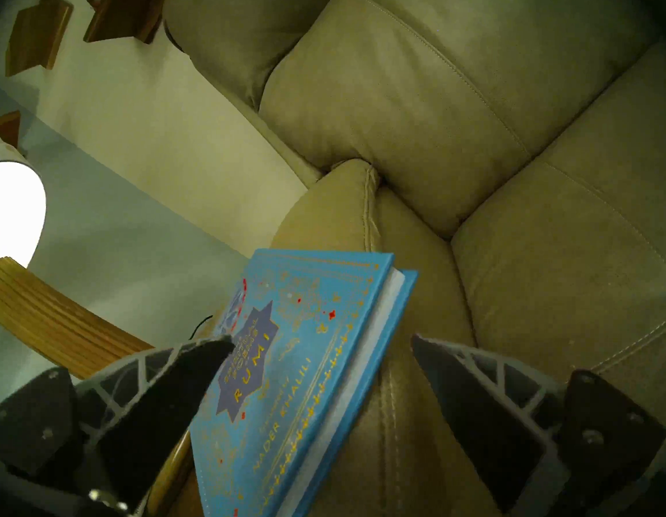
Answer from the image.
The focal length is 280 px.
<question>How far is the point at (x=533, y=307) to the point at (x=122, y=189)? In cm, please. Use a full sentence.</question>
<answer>The point at (x=533, y=307) and the point at (x=122, y=189) sit about 142.9 centimeters from each other.</answer>
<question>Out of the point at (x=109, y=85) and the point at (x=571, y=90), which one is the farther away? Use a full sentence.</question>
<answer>In terms of distance to the camera, between the point at (x=109, y=85) and the point at (x=571, y=90) the larger belongs to the point at (x=109, y=85).</answer>
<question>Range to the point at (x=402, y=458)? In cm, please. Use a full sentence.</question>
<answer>From the viewpoint of this photo, the point at (x=402, y=458) is 10.0 centimeters away.</answer>
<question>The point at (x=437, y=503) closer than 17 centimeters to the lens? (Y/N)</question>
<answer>Y</answer>
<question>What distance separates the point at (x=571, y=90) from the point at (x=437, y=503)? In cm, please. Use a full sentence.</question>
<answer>distance from the point at (x=571, y=90) to the point at (x=437, y=503) is roughly 43.5 centimeters</answer>
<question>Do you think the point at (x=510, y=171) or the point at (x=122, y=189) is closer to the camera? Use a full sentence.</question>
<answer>Of the point at (x=510, y=171) and the point at (x=122, y=189), the camera is closer to the point at (x=510, y=171).</answer>
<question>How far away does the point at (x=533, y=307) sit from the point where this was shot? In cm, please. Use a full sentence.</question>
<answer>The range from the camera to the point at (x=533, y=307) is 22.3 centimeters.</answer>
